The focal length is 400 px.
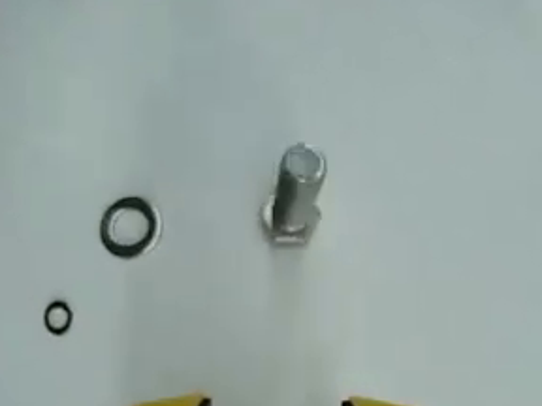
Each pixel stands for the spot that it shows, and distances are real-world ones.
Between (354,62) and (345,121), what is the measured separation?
0.06 metres

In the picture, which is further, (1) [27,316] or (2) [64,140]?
(2) [64,140]

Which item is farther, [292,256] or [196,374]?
[292,256]

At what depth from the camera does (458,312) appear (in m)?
0.21

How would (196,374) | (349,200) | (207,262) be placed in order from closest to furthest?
(196,374)
(207,262)
(349,200)

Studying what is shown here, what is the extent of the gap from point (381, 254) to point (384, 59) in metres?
0.15

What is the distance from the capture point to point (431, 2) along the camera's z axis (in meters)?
0.32

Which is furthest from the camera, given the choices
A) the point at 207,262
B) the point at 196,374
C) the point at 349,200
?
the point at 349,200

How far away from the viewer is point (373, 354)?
0.19 meters

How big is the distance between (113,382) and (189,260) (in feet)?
0.25

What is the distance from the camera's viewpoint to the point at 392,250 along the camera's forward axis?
0.715ft

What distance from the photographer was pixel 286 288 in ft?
0.67

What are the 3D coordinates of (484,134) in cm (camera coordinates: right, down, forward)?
(15.4, -5.2, 25.8)

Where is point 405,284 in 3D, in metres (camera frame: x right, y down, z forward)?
(0.075, 0.045, 0.211)

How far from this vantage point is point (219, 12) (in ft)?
0.94

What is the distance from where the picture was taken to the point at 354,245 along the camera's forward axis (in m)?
0.22

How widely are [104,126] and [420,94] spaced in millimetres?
217

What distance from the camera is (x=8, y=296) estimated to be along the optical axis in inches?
7.49

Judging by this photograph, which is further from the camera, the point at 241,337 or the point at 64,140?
the point at 64,140

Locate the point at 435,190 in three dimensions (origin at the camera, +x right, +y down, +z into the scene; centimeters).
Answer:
(10.3, -0.9, 23.6)

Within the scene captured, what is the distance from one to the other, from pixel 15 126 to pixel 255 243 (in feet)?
0.61

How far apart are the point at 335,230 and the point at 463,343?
10.0 centimetres

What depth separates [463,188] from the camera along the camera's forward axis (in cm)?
23.8
